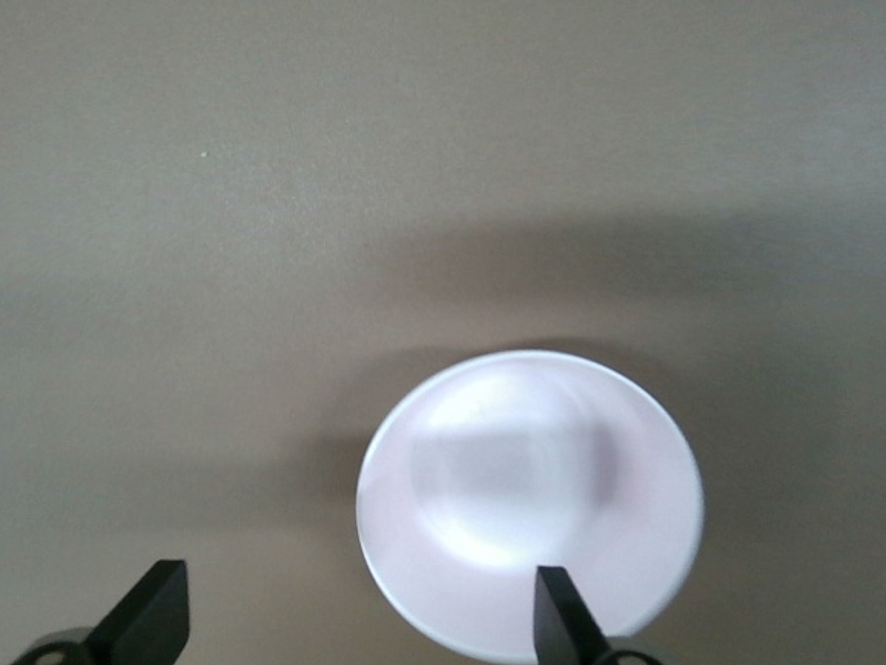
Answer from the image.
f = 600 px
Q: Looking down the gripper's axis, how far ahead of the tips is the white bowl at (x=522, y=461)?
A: 8.7 centimetres
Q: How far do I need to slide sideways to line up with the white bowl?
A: 6.2 centimetres right
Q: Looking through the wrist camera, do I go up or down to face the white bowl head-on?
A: up
